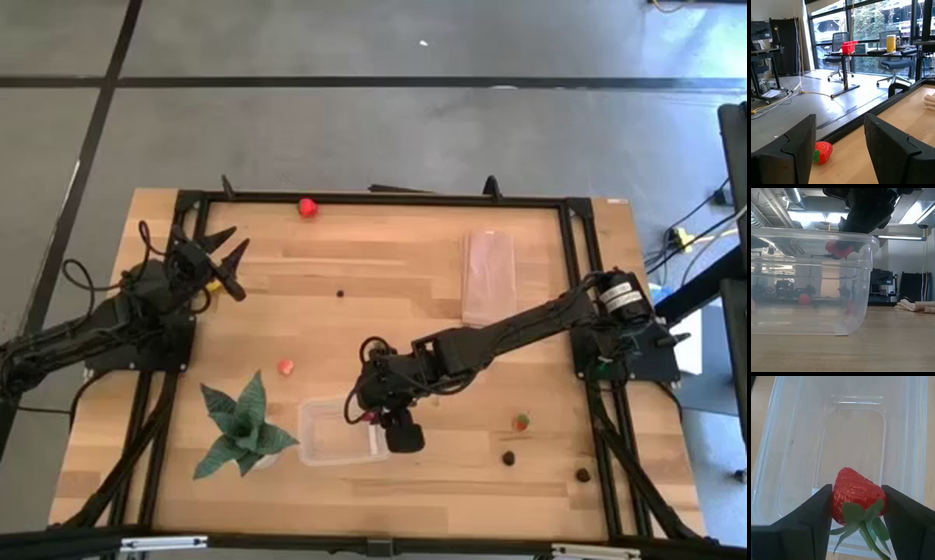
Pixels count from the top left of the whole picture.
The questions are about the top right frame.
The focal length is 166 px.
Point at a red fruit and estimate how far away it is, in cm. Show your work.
Pixel: (822, 152)
Endpoints: (820, 164), (825, 141)
Apparent size = √((825 - 820)² + (164 - 141)²) = 24 px
Real size ≈ 4.6 cm
Distance = focal length · real size / apparent size = 166 · 4.6 / 24 = 31.8 cm
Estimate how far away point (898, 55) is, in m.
1.919
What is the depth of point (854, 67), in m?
4.271
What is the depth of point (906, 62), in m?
2.818
